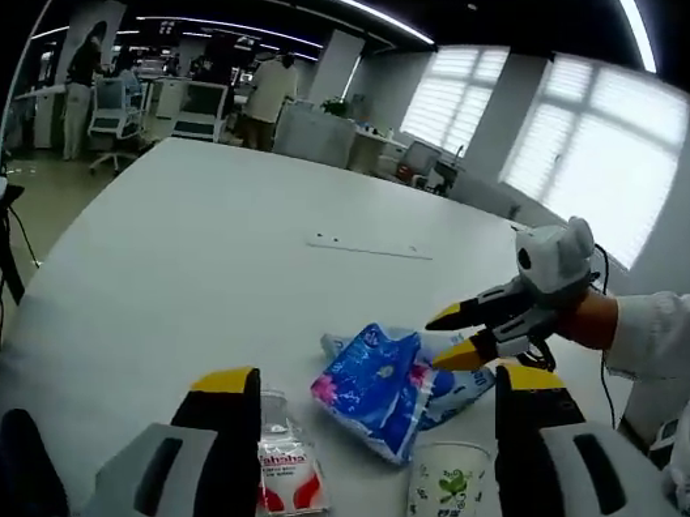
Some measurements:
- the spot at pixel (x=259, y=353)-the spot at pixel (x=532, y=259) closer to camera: the spot at pixel (x=532, y=259)
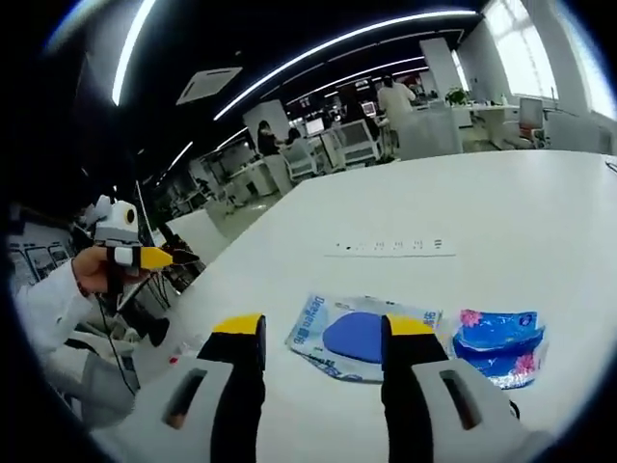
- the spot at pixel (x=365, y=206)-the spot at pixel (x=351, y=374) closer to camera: the spot at pixel (x=351, y=374)
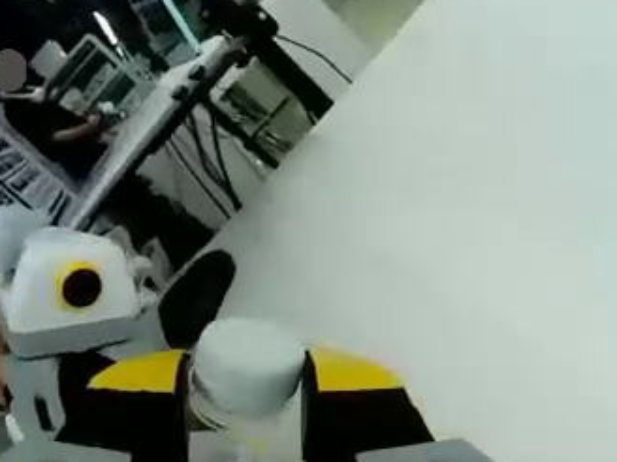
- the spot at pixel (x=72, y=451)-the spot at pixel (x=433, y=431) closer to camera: the spot at pixel (x=72, y=451)
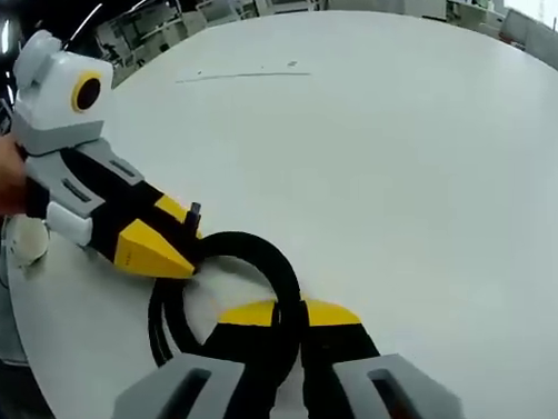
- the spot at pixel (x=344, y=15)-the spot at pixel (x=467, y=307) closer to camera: the spot at pixel (x=467, y=307)
